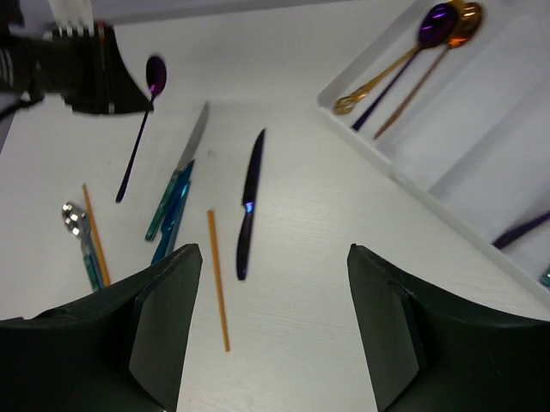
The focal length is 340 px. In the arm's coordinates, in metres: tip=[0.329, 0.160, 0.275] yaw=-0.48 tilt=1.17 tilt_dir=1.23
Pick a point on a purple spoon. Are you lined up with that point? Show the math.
Purple spoon: pixel (438, 22)
Where the gripper would land if lowered vertically: (345, 286)
Gap right in the picture ≈ 0.138 m
Gap up in the picture ≈ 0.318 m
Picture right, in the arm's axes = (cos(yaw), sin(yaw)) = (cos(-0.48), sin(-0.48)) = (0.887, -0.462)
Picture up, in the arm's axes = (-sin(yaw), cos(yaw)) = (0.462, 0.887)
Move = gap right * picture right + gap up * picture up = 0.138 * (0.887, -0.462) + 0.318 * (0.462, 0.887) = (0.269, 0.218) m
Goal = tip + move = (0.329, 0.160) + (0.269, 0.218) = (0.598, 0.378) m
Length of the move = sqrt(0.269^2 + 0.218^2) = 0.346 m
Lined up (within 0.02 m)? 0.346 >= 0.02, so no
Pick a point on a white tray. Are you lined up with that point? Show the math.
White tray: pixel (482, 112)
Where the gripper would land if lowered vertically: (345, 286)
Gap right in the picture ≈ 0.172 m
Gap up in the picture ≈ 0.196 m
Picture right, in the arm's axes = (cos(yaw), sin(yaw)) = (cos(-0.48), sin(-0.48)) = (0.887, -0.462)
Picture up, in the arm's axes = (-sin(yaw), cos(yaw)) = (0.462, 0.887)
Move = gap right * picture right + gap up * picture up = 0.172 * (0.887, -0.462) + 0.196 * (0.462, 0.887) = (0.243, 0.094) m
Goal = tip + move = (0.329, 0.160) + (0.243, 0.094) = (0.572, 0.254) m
Length of the move = sqrt(0.243^2 + 0.094^2) = 0.261 m
Lined up (within 0.02 m)? 0.261 >= 0.02, so no
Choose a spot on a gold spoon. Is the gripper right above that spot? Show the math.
Gold spoon: pixel (466, 19)
Where the gripper would land if lowered vertically: (345, 286)
Gap right in the picture ≈ 0.169 m
Gap up in the picture ≈ 0.317 m
Picture right, in the arm's axes = (cos(yaw), sin(yaw)) = (cos(-0.48), sin(-0.48)) = (0.887, -0.462)
Picture up, in the arm's axes = (-sin(yaw), cos(yaw)) = (0.462, 0.887)
Move = gap right * picture right + gap up * picture up = 0.169 * (0.887, -0.462) + 0.317 * (0.462, 0.887) = (0.296, 0.203) m
Goal = tip + move = (0.329, 0.160) + (0.296, 0.203) = (0.625, 0.363) m
Length of the move = sqrt(0.296^2 + 0.203^2) = 0.359 m
Lined up (within 0.02 m)? 0.359 >= 0.02, so no
